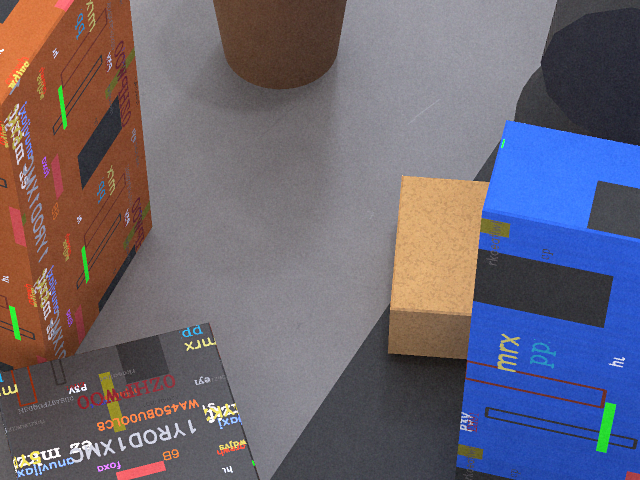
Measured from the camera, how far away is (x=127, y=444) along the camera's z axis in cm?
81.4

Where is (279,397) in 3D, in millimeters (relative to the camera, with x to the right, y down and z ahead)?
(-16, 63, 861)

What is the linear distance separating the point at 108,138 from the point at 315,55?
0.481 feet

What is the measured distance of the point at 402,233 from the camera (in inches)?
34.22

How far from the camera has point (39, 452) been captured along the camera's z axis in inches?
31.97

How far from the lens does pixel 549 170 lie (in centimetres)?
71.0

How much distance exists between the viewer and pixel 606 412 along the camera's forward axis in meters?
0.775

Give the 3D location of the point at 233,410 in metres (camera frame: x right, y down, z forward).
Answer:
(-0.033, 0.065, 0.823)

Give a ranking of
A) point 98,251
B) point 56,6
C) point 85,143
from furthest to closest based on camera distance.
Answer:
point 98,251 → point 85,143 → point 56,6

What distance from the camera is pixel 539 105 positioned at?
906 millimetres

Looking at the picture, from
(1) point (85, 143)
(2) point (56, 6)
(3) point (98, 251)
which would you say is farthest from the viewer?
(3) point (98, 251)

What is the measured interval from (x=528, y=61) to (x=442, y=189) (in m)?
0.112

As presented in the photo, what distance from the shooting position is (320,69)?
95.6cm

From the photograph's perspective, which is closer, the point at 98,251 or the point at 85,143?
the point at 85,143

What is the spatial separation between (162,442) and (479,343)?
0.437ft

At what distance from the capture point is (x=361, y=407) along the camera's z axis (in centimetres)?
85.8

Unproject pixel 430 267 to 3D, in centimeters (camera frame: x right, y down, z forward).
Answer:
(4.4, 1.1, 85.9)

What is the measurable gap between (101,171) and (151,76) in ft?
0.454

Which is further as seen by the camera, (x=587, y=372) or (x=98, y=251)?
(x=98, y=251)

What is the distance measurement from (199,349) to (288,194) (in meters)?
0.108

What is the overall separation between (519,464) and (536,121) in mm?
158

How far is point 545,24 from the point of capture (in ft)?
3.217
